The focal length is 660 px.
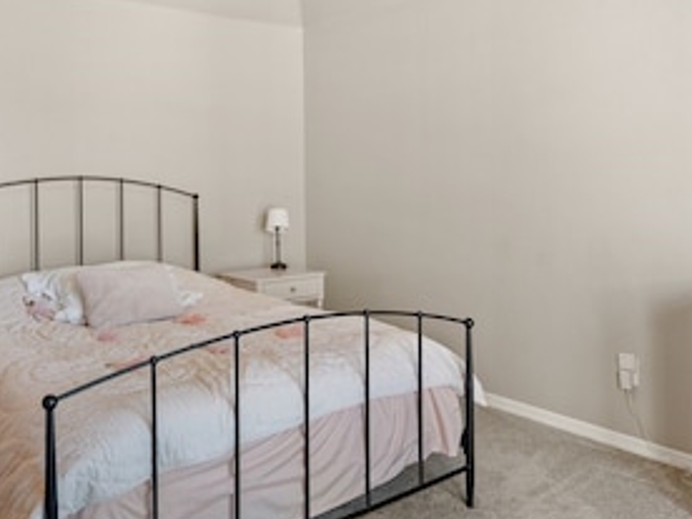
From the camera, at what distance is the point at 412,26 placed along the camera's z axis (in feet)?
14.3

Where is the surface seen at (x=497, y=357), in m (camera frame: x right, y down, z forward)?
(0.85, 0.55, 4.23)

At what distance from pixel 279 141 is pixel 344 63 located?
2.59 feet

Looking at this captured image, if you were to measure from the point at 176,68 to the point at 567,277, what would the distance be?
112 inches

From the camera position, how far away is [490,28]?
3.99 m

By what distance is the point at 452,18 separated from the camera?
163 inches

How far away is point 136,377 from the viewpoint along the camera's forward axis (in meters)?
2.32

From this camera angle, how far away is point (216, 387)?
2.23m

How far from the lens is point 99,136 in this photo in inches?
162

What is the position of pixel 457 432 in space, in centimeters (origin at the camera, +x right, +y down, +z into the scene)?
(44, 71, 302)

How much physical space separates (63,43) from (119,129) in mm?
662

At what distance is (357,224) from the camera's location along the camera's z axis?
4.94 m

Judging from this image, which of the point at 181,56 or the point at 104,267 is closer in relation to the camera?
the point at 104,267

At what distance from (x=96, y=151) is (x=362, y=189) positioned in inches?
75.9

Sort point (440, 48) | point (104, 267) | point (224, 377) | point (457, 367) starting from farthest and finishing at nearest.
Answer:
point (440, 48)
point (104, 267)
point (457, 367)
point (224, 377)

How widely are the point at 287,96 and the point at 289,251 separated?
49.1 inches

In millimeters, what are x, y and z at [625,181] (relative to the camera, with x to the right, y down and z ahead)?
(1363, -422, 3595)

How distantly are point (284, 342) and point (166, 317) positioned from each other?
91 cm

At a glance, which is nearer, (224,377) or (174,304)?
(224,377)

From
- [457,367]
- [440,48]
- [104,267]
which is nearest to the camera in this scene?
[457,367]

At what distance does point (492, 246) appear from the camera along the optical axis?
416cm

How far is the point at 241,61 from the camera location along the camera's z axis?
4.84m
